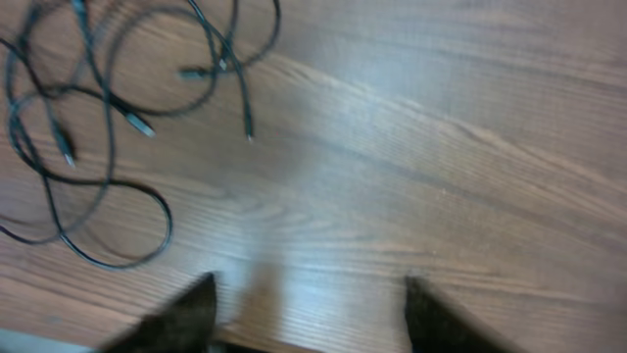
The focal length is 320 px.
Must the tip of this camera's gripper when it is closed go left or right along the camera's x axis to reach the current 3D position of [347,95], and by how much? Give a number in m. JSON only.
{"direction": "right", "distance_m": 0.037}

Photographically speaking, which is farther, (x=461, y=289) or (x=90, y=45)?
(x=461, y=289)

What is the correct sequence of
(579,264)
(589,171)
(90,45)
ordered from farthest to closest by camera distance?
(579,264) → (589,171) → (90,45)

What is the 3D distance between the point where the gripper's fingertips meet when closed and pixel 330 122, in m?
0.28

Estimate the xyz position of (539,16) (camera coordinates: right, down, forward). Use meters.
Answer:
(0.242, -0.173, 0.339)

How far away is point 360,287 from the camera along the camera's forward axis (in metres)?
0.41

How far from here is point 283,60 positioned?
0.34 meters

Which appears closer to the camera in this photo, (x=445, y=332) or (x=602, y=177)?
(x=445, y=332)

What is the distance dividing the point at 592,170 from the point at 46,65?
0.63m

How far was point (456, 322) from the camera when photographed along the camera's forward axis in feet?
0.22

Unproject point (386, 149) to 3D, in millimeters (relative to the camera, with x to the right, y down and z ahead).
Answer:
(83, -32, 367)

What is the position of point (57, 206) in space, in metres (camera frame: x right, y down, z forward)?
(-0.298, 0.034, 0.365)

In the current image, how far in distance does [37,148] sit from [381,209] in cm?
39.5

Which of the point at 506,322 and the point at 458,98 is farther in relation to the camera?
the point at 506,322

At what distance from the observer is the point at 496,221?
0.40 meters

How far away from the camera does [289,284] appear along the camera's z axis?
40.6 cm

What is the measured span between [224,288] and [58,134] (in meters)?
0.26

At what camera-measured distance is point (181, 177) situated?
0.36 meters

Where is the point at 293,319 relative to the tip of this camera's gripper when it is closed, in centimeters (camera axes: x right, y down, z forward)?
(-2.7, 15.4, 32.4)

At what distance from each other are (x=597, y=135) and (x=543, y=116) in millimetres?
75

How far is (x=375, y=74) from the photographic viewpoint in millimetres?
346

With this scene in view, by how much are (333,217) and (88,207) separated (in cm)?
28.7

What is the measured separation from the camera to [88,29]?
1.053 ft

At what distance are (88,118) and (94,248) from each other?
156mm

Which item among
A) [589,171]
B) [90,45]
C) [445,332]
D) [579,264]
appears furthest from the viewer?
[579,264]

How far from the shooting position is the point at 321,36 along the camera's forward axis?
1.095ft

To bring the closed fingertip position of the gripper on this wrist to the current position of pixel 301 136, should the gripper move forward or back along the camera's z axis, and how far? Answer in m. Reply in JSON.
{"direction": "forward", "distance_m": 0.264}
